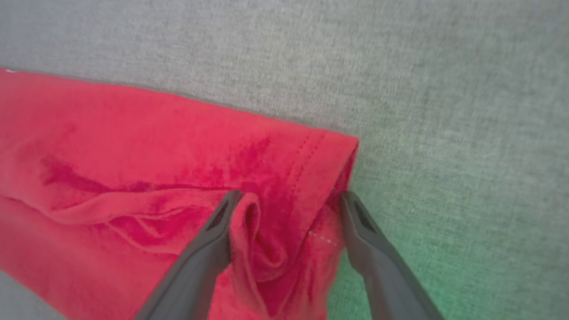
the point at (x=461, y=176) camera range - 9.4 centimetres.
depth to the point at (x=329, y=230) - 10.1 centimetres.
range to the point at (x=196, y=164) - 11.8 centimetres.
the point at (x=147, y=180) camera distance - 12.6 centimetres.
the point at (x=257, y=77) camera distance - 12.0 centimetres.
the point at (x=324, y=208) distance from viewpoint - 10.2 centimetres.
